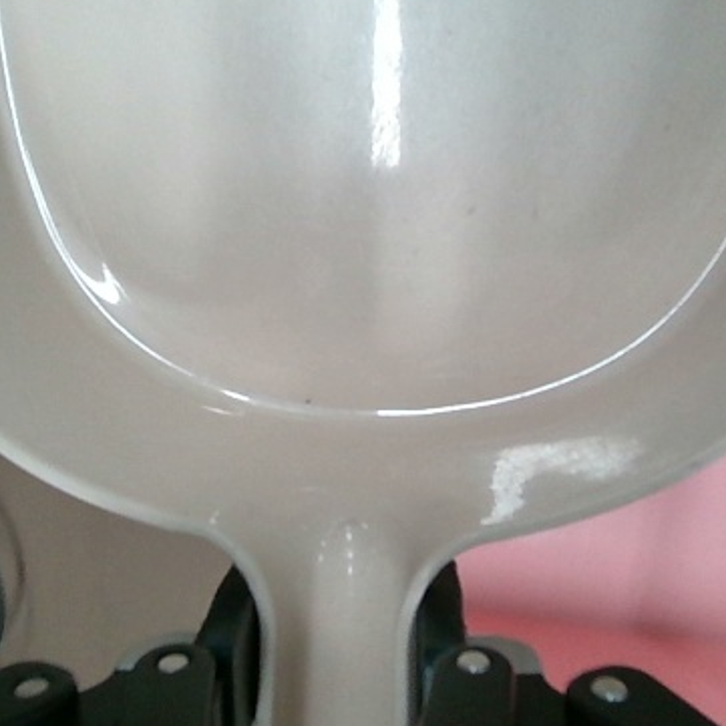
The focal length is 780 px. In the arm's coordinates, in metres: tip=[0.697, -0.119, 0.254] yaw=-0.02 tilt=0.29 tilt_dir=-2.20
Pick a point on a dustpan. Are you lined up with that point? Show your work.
Dustpan: at (385, 188)
Going straight down, the gripper lands at: (341, 631)
Offset right in the image: about 0.001 m
Offset up in the image: about 0.084 m
Image right, in the arm's axes = (cos(yaw), sin(yaw)) = (cos(-0.02), sin(-0.02)) = (1.000, -0.020)
Image up, in the arm's axes = (-sin(yaw), cos(yaw)) = (0.020, 1.000)
Move = offset right * image right + offset up * image up = 0.001 * (1.000, -0.020) + 0.084 * (0.020, 1.000) = (0.003, 0.084) m
New position = tip + move = (0.697, -0.119) + (0.003, 0.084) = (0.700, -0.035) m
Distance to move = sqrt(0.003^2 + 0.084^2) = 0.084 m
Lined up (within 0.02 m)? 0.084 >= 0.02, so no
